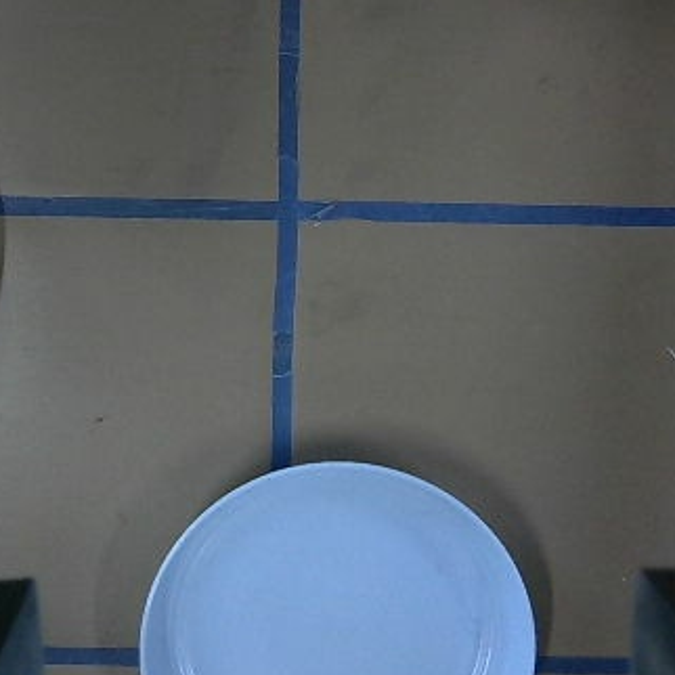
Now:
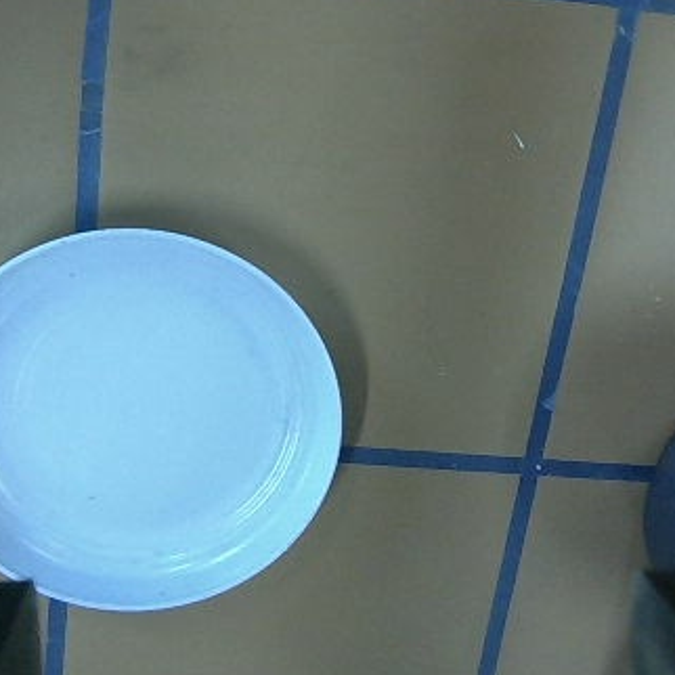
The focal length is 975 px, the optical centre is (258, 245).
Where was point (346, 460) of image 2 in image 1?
[540, 670]
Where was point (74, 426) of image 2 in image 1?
[278, 650]
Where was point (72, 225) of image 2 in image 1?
[269, 461]
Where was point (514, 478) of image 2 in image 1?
out of view
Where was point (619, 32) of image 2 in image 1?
out of view
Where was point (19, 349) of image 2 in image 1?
[226, 579]
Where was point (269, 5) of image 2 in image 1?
[434, 254]
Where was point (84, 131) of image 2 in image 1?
[277, 375]
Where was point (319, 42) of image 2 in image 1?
[481, 282]
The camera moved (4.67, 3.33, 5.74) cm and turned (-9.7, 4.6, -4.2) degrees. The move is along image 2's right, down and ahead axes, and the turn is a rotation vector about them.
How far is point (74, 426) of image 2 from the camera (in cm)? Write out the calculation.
In image 1: (278, 650)
Lens distortion: small
With the camera's turn undone = (278, 650) rotated by (9.7, -4.6, 4.2) degrees = (178, 466)
Shift in x = 178 - 74 = 104 px
Pixels from centre = 178 - 258 = -80 px
Depth = (focal length * move right - pixels from centre * move ahead) / shift = (975 * 4.67 - (-80) * 5.74) / 104 = (4553.25 - (-459.2)) / 104 = 5012.45 / 104 = 48.2 cm
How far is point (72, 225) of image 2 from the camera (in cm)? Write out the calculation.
In image 1: (269, 461)
Lens distortion: small
With the camera's turn undone = (269, 461) rotated by (9.7, -4.6, 4.2) degrees = (182, 290)
Shift in x = 182 - 72 = 110 px
Pixels from centre = 182 - 258 = -76 px
Depth = (focal length * move right - pixels from centre * move ahead) / shift = (975 * 4.67 - (-76) * 5.74) / 110 = (4553.25 - (-436.24)) / 110 = 4989.49 / 110 = 45.4 cm
